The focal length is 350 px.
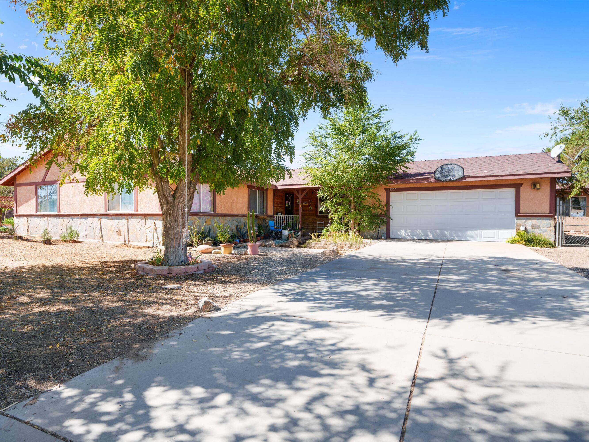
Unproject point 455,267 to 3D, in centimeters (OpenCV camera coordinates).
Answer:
(361, 105, 787)

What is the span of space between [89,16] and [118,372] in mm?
5039

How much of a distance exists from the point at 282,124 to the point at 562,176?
38.4 feet

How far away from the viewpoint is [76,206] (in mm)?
14244

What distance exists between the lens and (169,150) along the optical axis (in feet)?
25.0

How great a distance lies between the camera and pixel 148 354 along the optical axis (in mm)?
3219

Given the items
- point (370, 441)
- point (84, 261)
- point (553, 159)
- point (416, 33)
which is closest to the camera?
point (370, 441)

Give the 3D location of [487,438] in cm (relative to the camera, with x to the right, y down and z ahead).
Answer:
(112, 126, 203)

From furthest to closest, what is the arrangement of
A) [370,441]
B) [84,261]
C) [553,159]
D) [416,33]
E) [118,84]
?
[553,159], [84,261], [416,33], [118,84], [370,441]

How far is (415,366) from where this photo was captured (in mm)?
2962

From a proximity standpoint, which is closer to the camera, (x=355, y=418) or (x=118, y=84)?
(x=355, y=418)

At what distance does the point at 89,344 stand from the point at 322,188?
1206cm

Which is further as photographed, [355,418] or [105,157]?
[105,157]

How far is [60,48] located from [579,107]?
2013 cm

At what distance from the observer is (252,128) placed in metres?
5.66

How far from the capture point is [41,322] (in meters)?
4.08

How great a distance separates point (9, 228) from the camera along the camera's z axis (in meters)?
17.6

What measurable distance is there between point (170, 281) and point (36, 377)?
3741mm

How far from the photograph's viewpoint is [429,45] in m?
6.96

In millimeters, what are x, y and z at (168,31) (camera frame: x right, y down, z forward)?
(-1865, -2814, 5223)

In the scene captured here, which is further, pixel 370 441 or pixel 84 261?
pixel 84 261

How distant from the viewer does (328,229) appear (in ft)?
46.3

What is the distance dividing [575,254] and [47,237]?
17935 millimetres
